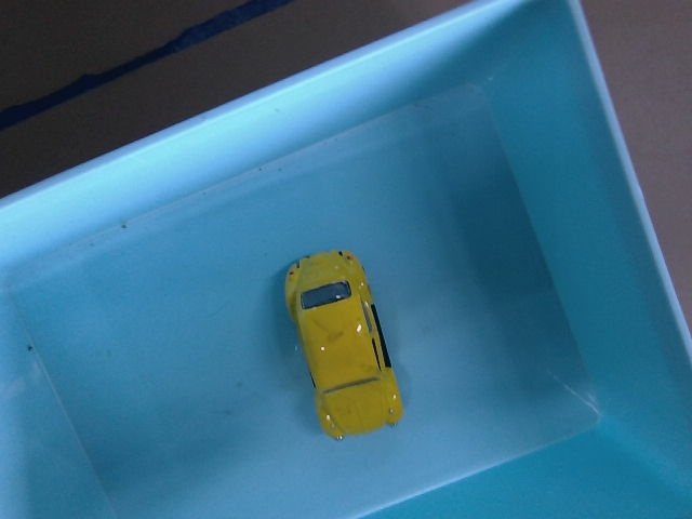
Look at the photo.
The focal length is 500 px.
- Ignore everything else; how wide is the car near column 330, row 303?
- 46 mm
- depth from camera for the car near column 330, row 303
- 260 mm
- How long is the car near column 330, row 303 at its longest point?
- 102 mm
